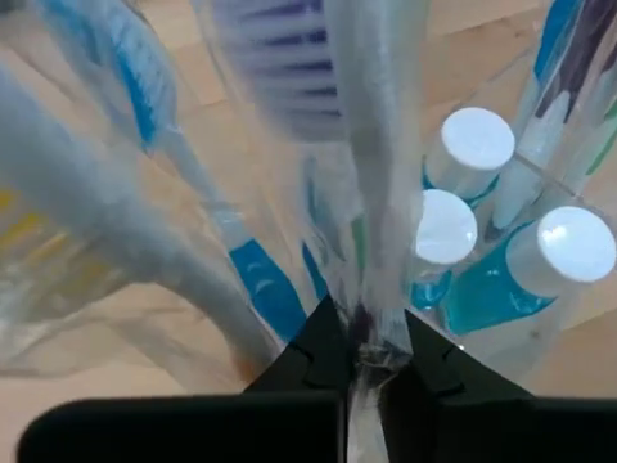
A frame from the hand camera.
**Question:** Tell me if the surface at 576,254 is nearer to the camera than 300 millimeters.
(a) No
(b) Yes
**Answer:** (b) Yes

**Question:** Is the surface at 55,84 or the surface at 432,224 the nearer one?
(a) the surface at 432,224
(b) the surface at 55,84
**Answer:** (a) the surface at 432,224

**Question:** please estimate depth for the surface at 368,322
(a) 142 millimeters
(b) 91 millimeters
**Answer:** (b) 91 millimeters

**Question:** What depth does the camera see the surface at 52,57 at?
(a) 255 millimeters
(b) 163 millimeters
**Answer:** (a) 255 millimeters

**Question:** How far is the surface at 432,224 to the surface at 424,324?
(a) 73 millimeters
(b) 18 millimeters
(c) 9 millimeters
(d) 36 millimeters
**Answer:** (d) 36 millimeters

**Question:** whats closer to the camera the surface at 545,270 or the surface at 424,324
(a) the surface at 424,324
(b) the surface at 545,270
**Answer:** (a) the surface at 424,324

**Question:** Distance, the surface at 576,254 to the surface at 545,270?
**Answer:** 9 millimeters

